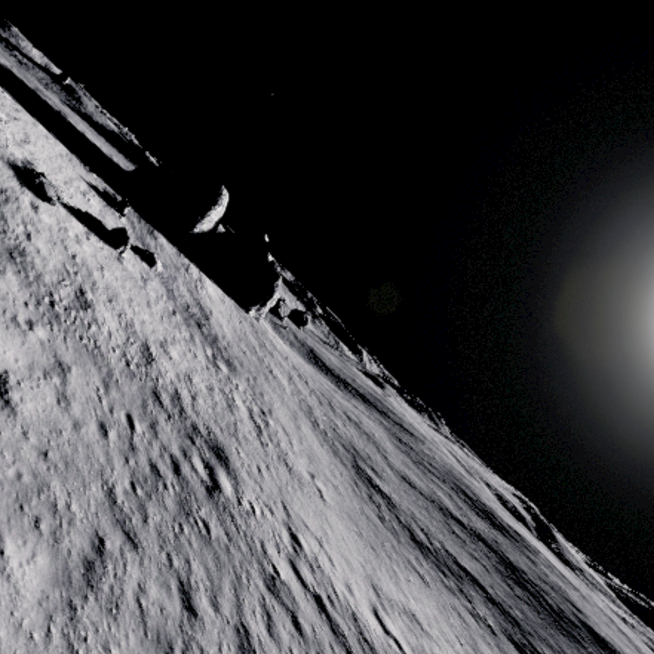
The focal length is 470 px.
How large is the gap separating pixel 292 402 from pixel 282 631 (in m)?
24.5

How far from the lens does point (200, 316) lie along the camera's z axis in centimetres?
3372

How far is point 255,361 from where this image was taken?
38.1 meters

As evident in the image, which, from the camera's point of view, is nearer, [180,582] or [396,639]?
[180,582]

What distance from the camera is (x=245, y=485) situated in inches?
751

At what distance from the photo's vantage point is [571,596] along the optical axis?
55780mm

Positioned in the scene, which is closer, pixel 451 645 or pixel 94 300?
pixel 94 300

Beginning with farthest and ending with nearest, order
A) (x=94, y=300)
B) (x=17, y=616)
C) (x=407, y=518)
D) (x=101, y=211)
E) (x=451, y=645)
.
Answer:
(x=407, y=518) > (x=101, y=211) > (x=451, y=645) > (x=94, y=300) > (x=17, y=616)

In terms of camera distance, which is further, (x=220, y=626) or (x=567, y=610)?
(x=567, y=610)

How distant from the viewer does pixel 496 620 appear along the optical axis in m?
33.0

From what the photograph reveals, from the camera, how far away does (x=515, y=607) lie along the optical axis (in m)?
39.0

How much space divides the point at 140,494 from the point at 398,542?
2235 centimetres

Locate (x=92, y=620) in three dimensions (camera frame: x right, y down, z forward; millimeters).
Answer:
(-4275, 5289, 8654)

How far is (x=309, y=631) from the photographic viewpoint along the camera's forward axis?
14.9m

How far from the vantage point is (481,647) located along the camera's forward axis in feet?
88.5

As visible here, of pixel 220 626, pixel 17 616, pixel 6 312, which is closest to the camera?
pixel 17 616

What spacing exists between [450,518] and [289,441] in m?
26.3

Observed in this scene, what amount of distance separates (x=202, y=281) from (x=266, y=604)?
31.5 meters

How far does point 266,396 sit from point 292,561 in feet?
52.5

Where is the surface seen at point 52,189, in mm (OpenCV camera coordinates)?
(-13388, -6702, 21623)

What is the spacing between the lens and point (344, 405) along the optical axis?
60.4 meters

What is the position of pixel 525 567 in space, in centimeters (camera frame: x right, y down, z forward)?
(2024, 2469, 5301)

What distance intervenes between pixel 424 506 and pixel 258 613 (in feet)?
113
